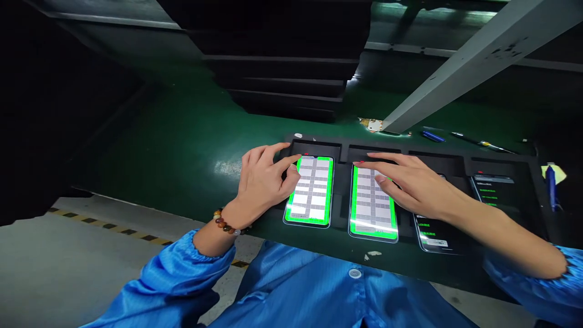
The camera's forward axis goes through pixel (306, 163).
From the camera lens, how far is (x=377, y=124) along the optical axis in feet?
1.099

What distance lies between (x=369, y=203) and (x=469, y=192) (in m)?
0.208

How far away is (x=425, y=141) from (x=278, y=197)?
1.124 ft

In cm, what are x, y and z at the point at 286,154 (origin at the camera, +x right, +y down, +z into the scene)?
(-4.0, -2.3, 28.8)

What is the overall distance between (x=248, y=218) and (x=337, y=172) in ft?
0.615

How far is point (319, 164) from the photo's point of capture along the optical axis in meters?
0.284

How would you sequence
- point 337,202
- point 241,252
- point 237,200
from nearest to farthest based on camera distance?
point 237,200 < point 337,202 < point 241,252

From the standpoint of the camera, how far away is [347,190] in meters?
0.261

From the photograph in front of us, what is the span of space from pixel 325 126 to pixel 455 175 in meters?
0.299

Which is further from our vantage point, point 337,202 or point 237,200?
point 337,202

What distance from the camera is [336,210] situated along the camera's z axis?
25.0cm

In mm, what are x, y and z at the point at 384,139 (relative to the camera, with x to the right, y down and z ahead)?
(170, -67, 306)

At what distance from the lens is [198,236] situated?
0.224m

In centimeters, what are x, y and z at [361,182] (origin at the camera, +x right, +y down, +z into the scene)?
(10.4, 4.9, 26.6)

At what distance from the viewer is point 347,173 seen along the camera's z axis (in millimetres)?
281

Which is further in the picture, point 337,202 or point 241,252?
point 241,252

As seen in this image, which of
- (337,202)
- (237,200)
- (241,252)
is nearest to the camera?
(237,200)

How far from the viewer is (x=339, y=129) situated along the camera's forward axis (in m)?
0.320

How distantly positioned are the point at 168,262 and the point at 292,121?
1.252 feet

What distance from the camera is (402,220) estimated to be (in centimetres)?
23.9

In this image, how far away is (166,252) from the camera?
0.220 metres

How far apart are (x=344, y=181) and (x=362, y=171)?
4.3cm
